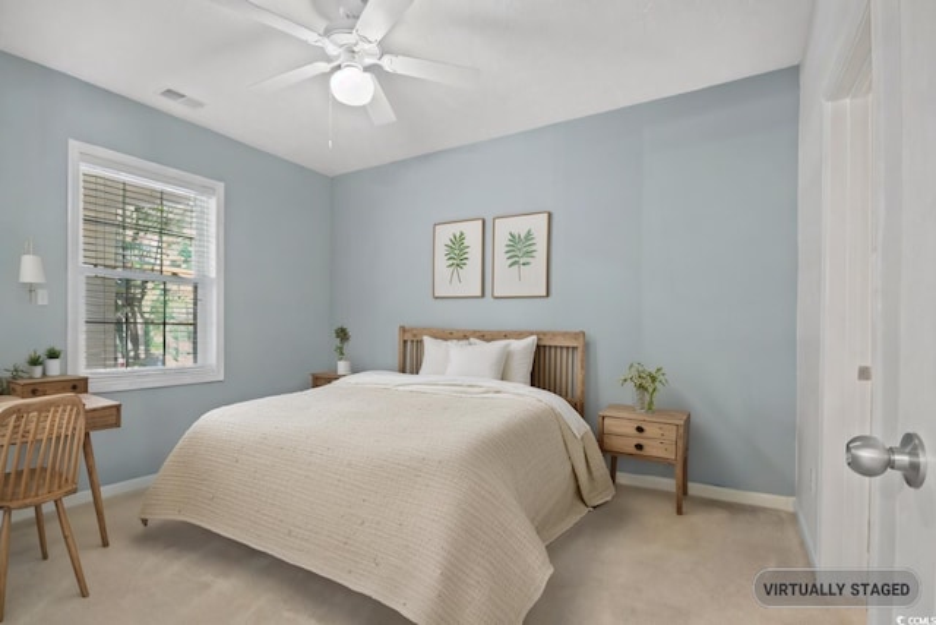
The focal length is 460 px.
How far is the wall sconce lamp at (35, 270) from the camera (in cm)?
271.1
